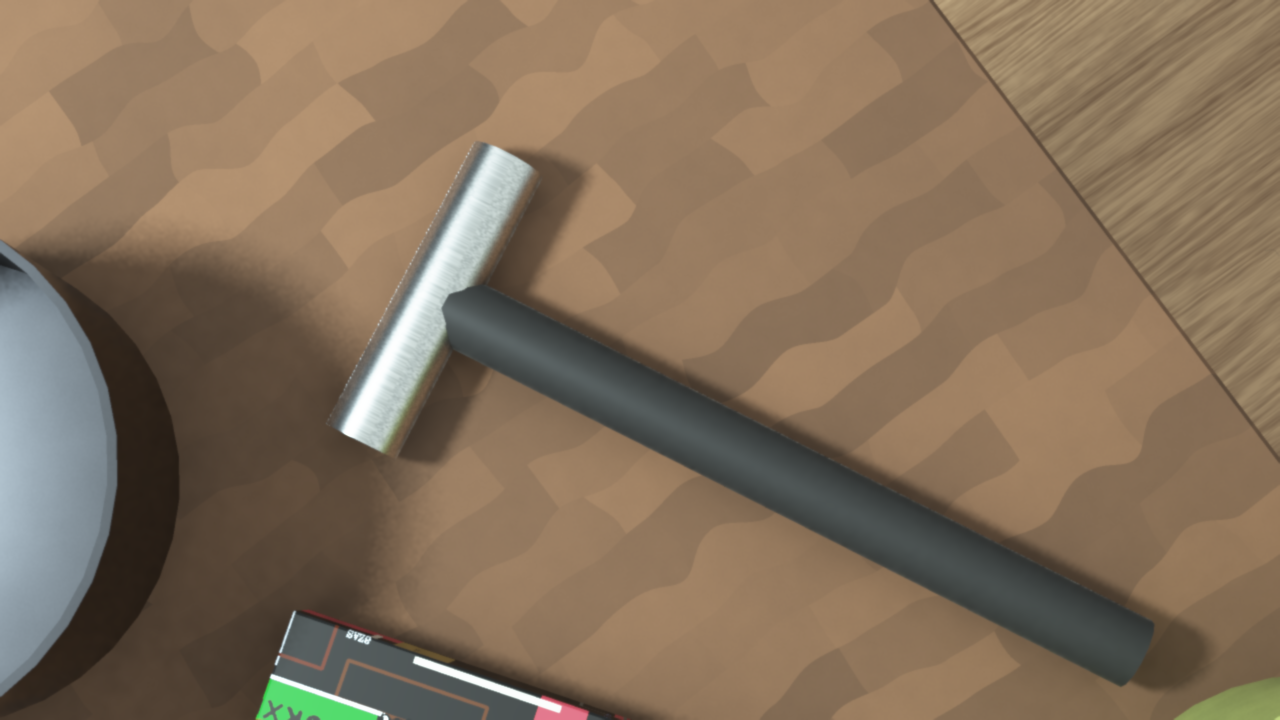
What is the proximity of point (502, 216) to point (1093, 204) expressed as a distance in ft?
3.29

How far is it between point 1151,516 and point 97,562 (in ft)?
1.16

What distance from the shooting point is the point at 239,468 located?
2.292 feet

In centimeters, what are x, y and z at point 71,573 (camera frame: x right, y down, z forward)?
(-19.6, 7.3, 69.0)

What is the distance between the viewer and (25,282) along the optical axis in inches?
27.62

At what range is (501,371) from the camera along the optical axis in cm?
68.7

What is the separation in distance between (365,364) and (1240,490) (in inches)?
12.04

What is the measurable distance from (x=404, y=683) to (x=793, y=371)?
172mm

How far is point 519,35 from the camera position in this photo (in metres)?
0.72

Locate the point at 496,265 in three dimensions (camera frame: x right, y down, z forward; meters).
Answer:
(-0.050, -0.033, 0.693)

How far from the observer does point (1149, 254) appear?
1.59 metres

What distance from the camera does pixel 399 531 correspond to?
27.42 inches

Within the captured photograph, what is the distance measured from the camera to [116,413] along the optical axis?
61.1cm

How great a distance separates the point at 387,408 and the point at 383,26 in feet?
0.47

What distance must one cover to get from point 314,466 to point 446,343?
0.215ft

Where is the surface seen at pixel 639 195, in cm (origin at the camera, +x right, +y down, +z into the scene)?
(0.0, -5.8, 71.0)

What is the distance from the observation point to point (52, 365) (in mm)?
698

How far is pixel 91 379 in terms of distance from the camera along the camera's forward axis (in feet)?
2.29
